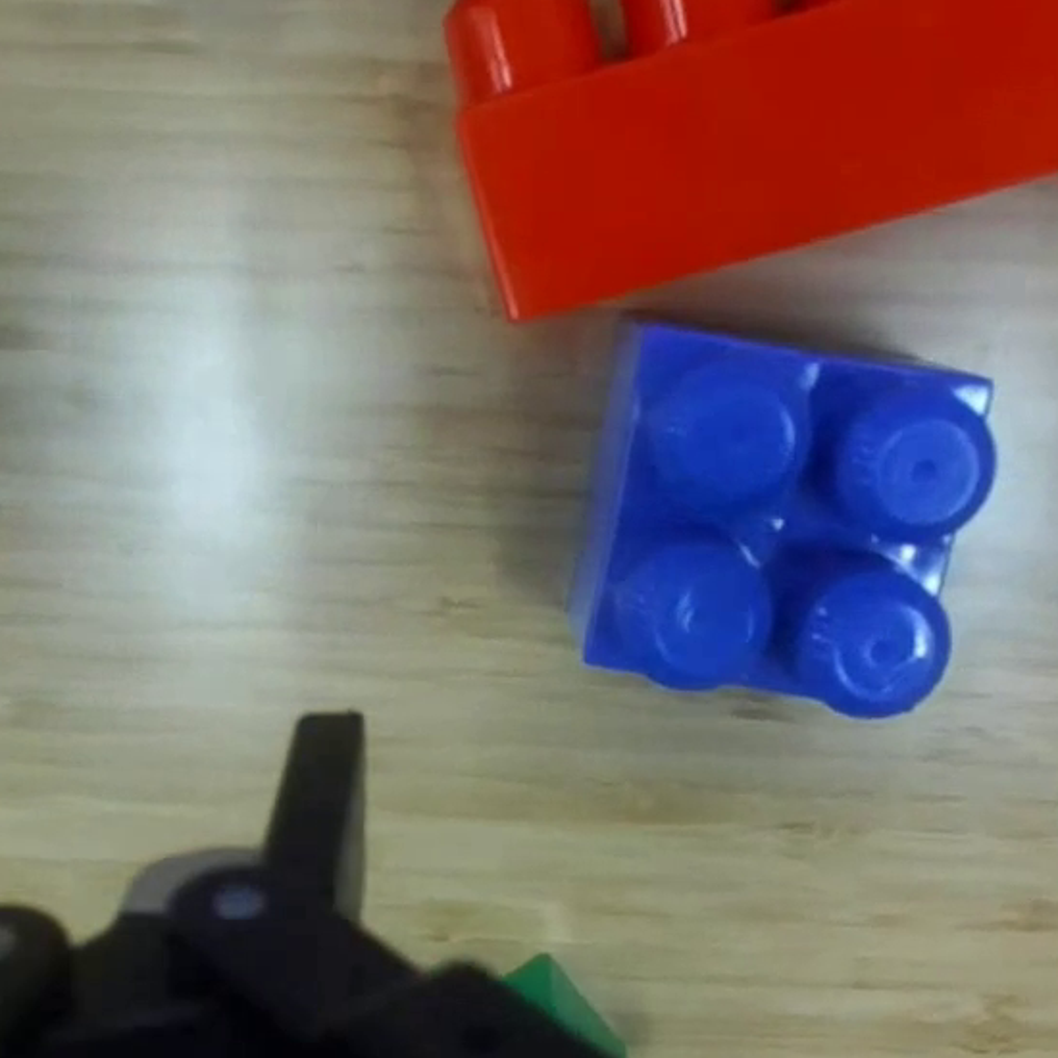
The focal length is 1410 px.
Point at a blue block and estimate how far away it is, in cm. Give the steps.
Pixel: (797, 464)
Endpoints: (759, 688), (811, 353)
Size in pixels = √((811 − 759)² + (688 − 353)²) = 339 px
Physical size ≈ 6.1 cm
Depth = focal length × physical size / size in pixels = 1410 × 6.1 / 339 = 25.4 cm
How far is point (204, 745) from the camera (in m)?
0.308
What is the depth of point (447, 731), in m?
0.308
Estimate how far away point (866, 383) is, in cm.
24.3
